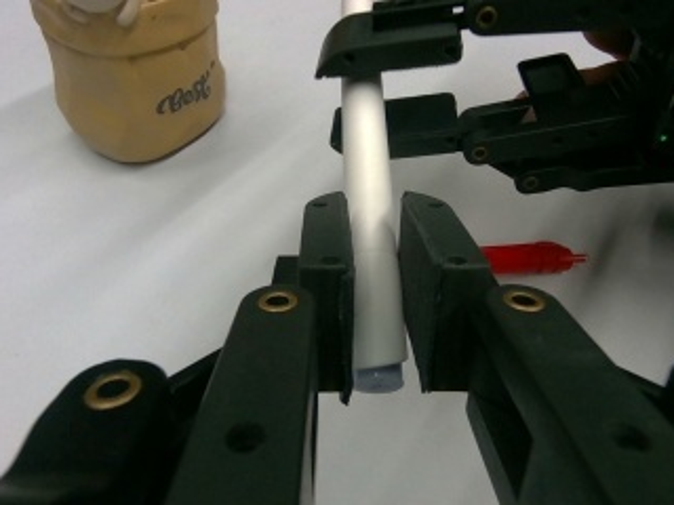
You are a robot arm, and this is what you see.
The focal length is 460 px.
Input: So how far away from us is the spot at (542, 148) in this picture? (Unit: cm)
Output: 15 centimeters
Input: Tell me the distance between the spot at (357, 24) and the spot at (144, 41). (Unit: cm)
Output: 10 centimeters
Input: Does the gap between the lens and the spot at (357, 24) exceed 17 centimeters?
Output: no
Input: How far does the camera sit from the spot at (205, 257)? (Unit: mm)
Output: 209 millimeters
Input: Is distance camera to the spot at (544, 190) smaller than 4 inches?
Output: no
